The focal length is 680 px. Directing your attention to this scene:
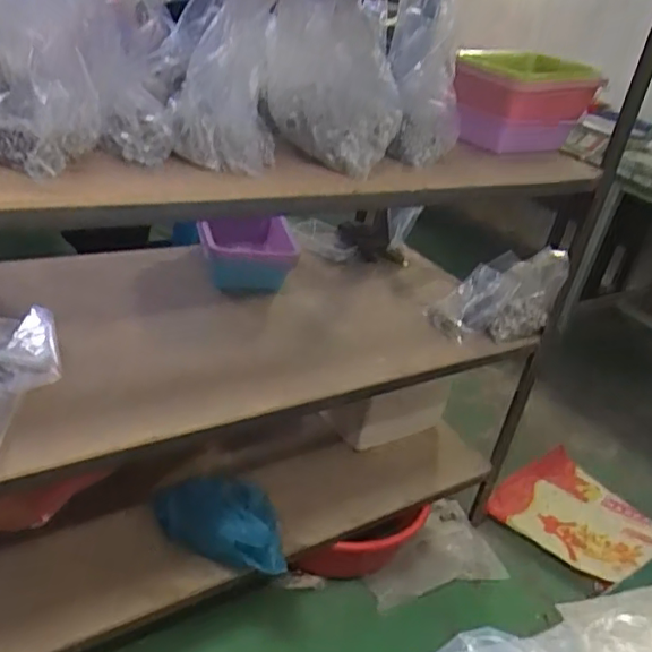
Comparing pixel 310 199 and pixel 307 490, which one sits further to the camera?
pixel 307 490

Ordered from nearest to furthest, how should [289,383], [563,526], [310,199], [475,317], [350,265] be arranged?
1. [310,199]
2. [289,383]
3. [475,317]
4. [350,265]
5. [563,526]

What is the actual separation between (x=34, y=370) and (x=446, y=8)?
101.8 centimetres

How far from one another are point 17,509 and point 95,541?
0.171 m

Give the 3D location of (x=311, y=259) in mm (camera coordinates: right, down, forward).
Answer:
(-33, -156, 1589)

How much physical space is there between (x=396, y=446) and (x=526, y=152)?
768mm

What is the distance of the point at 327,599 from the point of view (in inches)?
57.98

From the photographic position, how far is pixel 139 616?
115.7cm

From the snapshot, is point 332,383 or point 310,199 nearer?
point 310,199

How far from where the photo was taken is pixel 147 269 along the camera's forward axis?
4.519 ft

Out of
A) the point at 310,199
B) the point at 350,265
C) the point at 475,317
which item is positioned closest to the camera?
the point at 310,199

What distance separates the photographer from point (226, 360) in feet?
3.846

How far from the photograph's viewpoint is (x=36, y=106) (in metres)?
0.746

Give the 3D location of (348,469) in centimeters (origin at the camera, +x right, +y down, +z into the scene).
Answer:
(5.2, 33.6, 158.6)

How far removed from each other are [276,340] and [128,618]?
552 mm

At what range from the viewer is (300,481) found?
1.546 m

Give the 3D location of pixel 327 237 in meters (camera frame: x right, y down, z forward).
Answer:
(0.004, -0.222, 1.685)

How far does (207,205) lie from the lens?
0.820 m

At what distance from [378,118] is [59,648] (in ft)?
3.173

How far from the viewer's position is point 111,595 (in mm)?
1155

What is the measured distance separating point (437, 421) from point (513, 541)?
367mm

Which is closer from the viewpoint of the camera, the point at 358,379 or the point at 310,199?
the point at 310,199

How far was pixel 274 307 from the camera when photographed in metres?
1.401
